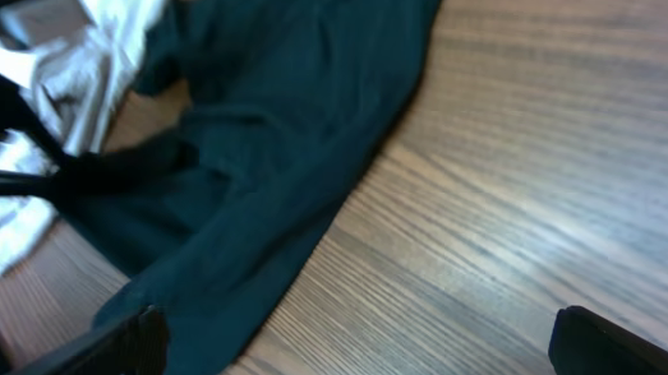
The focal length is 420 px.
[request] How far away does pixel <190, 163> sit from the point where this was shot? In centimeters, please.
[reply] Somewhere near 37.3 cm.
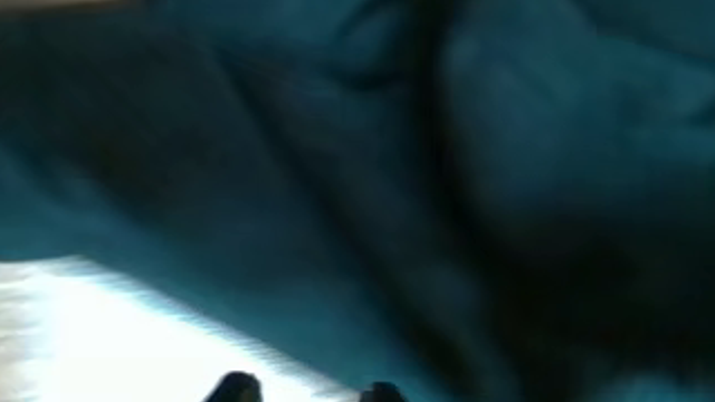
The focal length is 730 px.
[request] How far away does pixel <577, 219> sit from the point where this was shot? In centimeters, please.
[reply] Somewhere near 30.6 cm.
